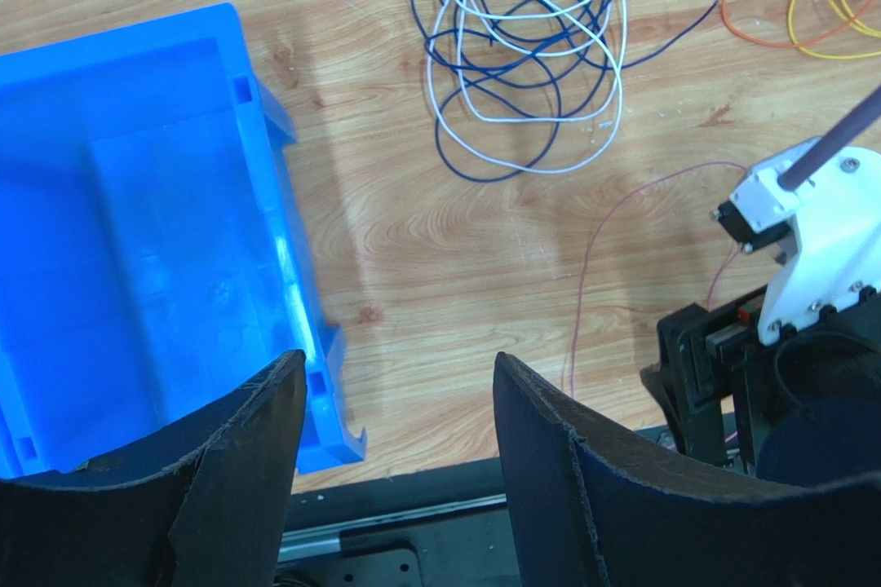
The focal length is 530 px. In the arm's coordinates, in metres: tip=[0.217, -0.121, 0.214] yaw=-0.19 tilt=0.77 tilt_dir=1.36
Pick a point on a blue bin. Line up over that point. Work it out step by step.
Blue bin: at (99, 141)
Going straight down, the gripper lands at: (395, 295)
Offset right in the picture ≈ -0.190 m
Offset up in the picture ≈ 0.098 m
Picture right, in the arm's axes = (cos(yaw), sin(yaw)) = (cos(-0.19), sin(-0.19)) = (0.982, -0.189)
Picture up, in the arm's axes = (-sin(yaw), cos(yaw)) = (0.189, 0.982)
Move = offset right × picture right + offset up × picture up = -0.190 × (0.982, -0.189) + 0.098 × (0.189, 0.982) = (-0.168, 0.132) m
Target = tip + move = (0.217, -0.121) + (-0.168, 0.132) = (0.049, 0.011) m
Length of the move = √((-0.168)² + 0.132²) = 0.214 m
Lined up already (within 0.02 m)? 0.214 ≥ 0.02, so no
